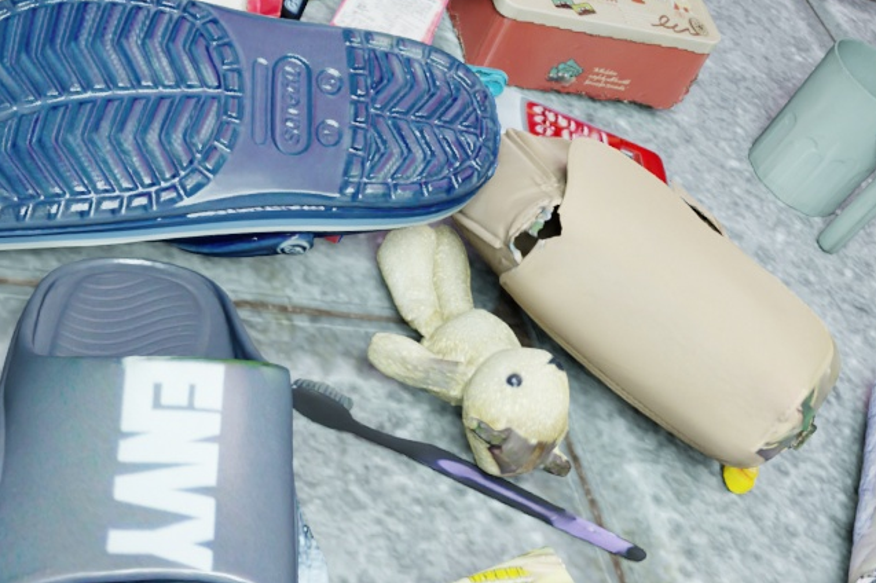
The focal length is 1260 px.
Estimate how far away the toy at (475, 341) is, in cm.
59.5
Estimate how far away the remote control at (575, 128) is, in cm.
79.3
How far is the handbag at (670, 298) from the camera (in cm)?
61.9
